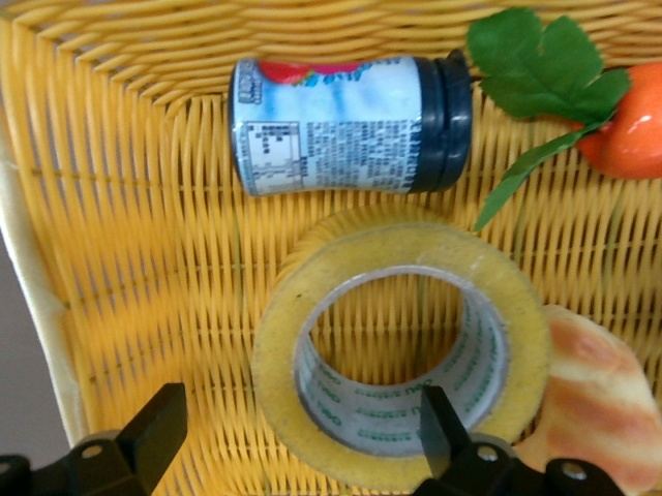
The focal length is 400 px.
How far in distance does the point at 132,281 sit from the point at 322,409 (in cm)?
9.7

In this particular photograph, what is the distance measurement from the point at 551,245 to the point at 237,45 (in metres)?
0.161

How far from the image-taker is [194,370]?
20.5 cm

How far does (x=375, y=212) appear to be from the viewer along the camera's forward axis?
0.162 m

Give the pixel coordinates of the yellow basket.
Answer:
(123,206)

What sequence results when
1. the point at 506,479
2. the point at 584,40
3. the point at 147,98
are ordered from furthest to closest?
the point at 147,98 > the point at 584,40 > the point at 506,479

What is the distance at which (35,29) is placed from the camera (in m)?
0.125

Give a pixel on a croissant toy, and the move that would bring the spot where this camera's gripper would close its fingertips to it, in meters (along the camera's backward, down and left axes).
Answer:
(591, 383), offset (-0.009, -0.001, -0.123)

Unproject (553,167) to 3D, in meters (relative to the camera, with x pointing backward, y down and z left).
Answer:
(-0.178, -0.037, -0.099)

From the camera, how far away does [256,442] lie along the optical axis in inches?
8.60

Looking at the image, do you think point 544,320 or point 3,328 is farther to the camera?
point 3,328

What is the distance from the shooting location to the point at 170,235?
18.5cm

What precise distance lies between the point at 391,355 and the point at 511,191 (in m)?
0.101

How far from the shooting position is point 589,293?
0.638 ft

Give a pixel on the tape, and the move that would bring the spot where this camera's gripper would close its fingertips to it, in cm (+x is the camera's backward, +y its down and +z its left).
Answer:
(399, 243), offset (2.7, -6.2, -3.3)

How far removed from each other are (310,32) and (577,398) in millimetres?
187

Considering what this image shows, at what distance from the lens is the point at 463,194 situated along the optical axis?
18.3 cm

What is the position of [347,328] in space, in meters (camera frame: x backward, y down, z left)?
(-0.200, 0.039, -0.007)

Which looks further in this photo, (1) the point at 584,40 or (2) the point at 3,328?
(2) the point at 3,328

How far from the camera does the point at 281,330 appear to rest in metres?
0.145
